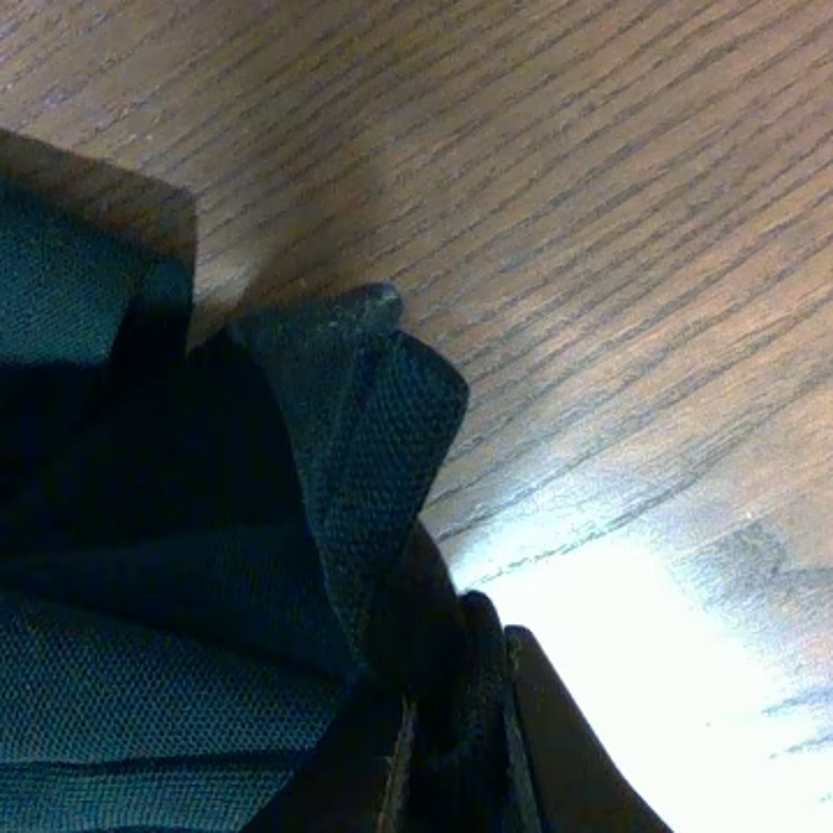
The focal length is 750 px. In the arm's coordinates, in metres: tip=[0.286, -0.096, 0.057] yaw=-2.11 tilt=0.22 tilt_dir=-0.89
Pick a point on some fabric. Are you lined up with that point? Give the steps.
Fabric: pixel (82, 570)
Going straight down, the gripper lands at: (456, 688)
Gap right in the picture ≈ -0.068 m
Gap up in the picture ≈ -0.007 m, after correcting for the viewing angle (in raw pixels, the point is above the landing spot)
Picture right, in the arm's axes = (cos(yaw), sin(yaw)) = (cos(-2.11), sin(-2.11)) = (-0.513, -0.858)
Picture up, in the arm's axes = (-sin(yaw), cos(yaw)) = (0.858, -0.513)
Move = gap right × picture right + gap up × picture up = -0.068 × (-0.513, -0.858) + (-0.007) × (0.858, -0.513) = (0.029, 0.062) m
New position = tip + move = (0.286, -0.096) + (0.029, 0.062) = (0.315, -0.034) m
Length of the move = √(0.029² + 0.062²) = 0.068 m
Lined up (within 0.02 m)? 0.068 ≥ 0.02, so no
